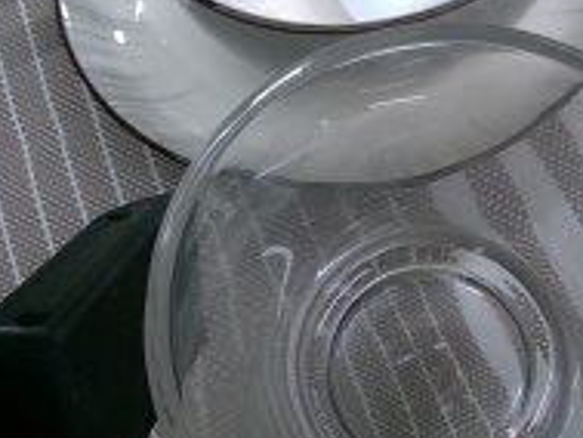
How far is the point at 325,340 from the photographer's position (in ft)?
0.500

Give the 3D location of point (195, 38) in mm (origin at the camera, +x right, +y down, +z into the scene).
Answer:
(-31, -60, 227)

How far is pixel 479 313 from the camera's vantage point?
0.506ft

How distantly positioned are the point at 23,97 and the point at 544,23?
0.584 feet

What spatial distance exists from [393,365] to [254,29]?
0.084 m

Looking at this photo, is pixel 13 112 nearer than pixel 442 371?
No

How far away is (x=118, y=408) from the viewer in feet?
0.267

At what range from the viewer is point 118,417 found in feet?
0.267

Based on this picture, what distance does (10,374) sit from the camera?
72 mm

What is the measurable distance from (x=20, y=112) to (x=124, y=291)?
0.600 ft

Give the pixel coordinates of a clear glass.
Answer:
(461, 319)

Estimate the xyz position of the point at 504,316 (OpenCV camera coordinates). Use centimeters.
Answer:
(4.9, 2.2, 14.9)

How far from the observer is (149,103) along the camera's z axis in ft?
0.688

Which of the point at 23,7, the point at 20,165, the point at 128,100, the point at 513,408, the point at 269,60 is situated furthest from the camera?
the point at 23,7

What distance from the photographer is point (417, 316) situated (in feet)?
0.523

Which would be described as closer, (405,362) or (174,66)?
(405,362)

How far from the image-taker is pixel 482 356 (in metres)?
0.152
